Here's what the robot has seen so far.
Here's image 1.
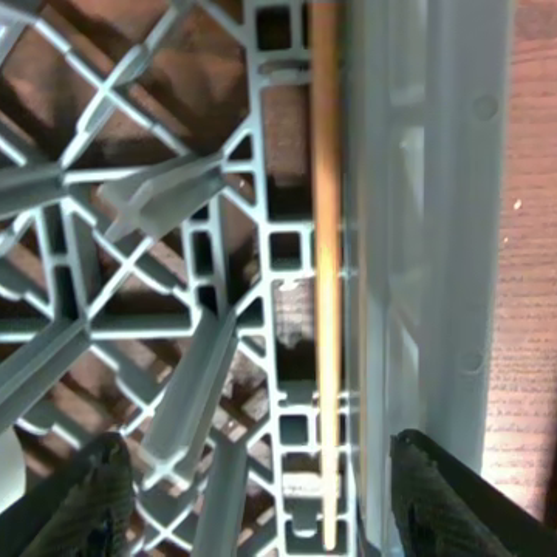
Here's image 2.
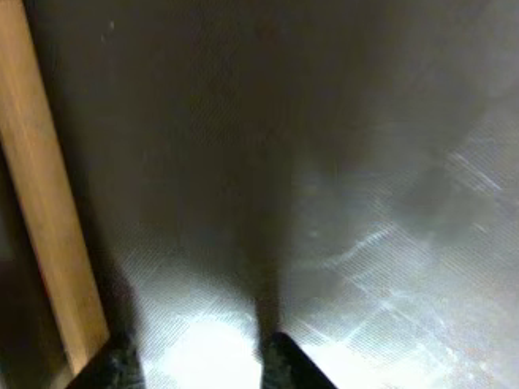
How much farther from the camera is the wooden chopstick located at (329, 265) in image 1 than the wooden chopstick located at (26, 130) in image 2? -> 82 millimeters.
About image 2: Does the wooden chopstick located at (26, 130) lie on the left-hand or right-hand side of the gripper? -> Left.
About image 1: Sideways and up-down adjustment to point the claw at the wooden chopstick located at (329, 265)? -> Right: 24 millimeters, up: 5 millimeters.
